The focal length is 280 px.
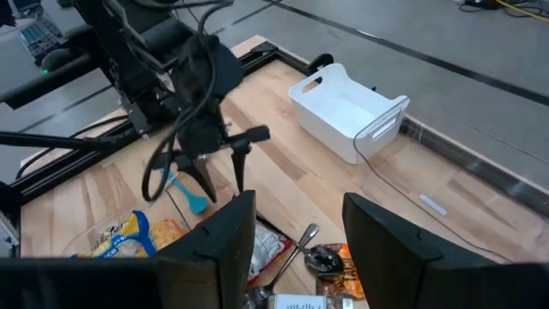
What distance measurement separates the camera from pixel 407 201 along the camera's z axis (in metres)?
0.450

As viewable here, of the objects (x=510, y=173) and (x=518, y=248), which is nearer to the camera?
(x=518, y=248)

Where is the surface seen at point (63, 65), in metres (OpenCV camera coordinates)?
(-0.691, -0.295, 0.904)

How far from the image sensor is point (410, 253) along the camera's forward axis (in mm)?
62

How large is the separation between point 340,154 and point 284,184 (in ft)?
0.391

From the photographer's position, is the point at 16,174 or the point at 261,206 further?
the point at 16,174

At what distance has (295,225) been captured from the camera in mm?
463

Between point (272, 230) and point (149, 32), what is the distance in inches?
13.30

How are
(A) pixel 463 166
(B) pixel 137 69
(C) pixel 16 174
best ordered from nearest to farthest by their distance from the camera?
1. (A) pixel 463 166
2. (B) pixel 137 69
3. (C) pixel 16 174

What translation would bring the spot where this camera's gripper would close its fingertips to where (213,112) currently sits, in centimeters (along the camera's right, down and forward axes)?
(-9.0, -7.4, 24.8)

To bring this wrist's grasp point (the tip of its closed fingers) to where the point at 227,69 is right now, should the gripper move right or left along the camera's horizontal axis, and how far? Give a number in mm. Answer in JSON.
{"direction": "left", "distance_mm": 69}

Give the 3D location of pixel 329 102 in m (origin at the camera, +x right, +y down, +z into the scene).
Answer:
(0.121, -0.118, 0.619)

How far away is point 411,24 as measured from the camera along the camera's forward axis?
2.439 m

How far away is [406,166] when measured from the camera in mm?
491

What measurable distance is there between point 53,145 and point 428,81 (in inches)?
82.57

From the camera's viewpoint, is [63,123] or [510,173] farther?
[63,123]

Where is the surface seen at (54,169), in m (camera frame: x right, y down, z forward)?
(-0.524, 0.032, 0.656)

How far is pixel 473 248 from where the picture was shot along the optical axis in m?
0.387

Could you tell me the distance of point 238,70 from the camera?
0.347 meters

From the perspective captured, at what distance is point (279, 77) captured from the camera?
0.746 metres

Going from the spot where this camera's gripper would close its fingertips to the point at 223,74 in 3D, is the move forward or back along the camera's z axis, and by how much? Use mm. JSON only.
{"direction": "forward", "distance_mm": 228}

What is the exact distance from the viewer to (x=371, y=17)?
265.4cm

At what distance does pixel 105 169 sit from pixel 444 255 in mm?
728

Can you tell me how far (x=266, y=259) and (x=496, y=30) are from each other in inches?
105.80

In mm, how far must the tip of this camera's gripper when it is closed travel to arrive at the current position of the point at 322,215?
371

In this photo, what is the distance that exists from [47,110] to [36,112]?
10.5 cm

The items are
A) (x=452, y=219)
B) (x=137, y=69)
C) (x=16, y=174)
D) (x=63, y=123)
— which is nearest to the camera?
(x=452, y=219)
